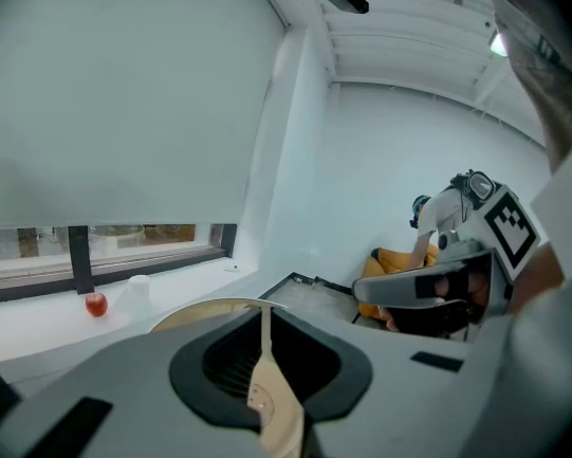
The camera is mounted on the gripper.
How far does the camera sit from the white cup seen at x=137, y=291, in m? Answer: Approx. 0.406 m.
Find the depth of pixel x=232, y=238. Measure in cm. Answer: Approx. 112.7 cm.
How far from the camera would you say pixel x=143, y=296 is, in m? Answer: Approx. 0.420 m.
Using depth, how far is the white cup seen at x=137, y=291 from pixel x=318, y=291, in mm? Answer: Approx. 1719 mm.
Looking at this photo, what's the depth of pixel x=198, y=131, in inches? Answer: Approx. 23.8 in.
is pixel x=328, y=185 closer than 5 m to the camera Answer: Yes.
